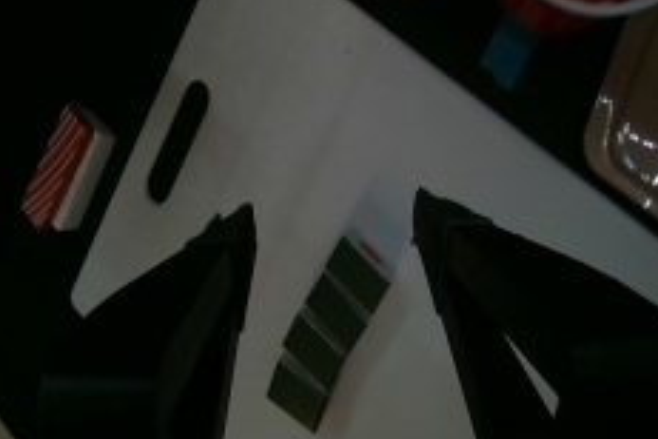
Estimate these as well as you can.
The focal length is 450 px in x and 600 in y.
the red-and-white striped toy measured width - 4.7 cm
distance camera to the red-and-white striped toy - 36.0 cm
